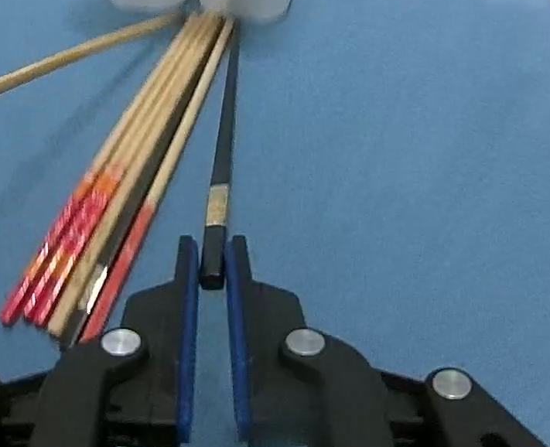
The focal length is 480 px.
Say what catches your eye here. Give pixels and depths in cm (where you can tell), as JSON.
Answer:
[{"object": "blue bench", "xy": [441, 171], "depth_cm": 23.0}, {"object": "black chopstick", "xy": [226, 140]}]

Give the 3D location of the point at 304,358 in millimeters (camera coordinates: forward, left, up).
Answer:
(76, -5, -22)

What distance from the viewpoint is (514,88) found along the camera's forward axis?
269mm

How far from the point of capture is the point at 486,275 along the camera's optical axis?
19.6 centimetres

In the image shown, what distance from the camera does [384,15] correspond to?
0.313 metres

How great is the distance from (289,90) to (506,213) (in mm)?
138

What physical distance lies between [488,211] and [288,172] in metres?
0.101

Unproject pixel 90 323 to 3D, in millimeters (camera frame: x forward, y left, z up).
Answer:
(177, 72, -42)

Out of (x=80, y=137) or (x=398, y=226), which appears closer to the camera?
(x=398, y=226)

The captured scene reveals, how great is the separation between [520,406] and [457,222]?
91mm

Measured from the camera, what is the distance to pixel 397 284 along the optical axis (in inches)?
7.68

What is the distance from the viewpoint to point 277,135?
9.55 inches

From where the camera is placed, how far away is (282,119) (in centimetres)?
24.9

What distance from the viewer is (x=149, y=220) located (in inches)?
8.20

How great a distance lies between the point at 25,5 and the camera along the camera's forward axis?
32.8 centimetres

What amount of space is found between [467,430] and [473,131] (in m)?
0.217

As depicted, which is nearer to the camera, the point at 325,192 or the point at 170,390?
the point at 170,390
